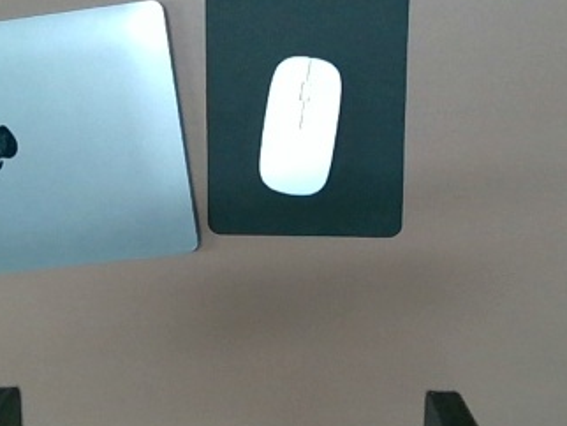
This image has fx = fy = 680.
Which of the two, the white mouse or the silver laptop, is physically smaller?
Options: the silver laptop | the white mouse
-> the white mouse
To bring the silver laptop to the white mouse, should the robot move it toward the left or the right side of the image?
Options: left | right
-> right
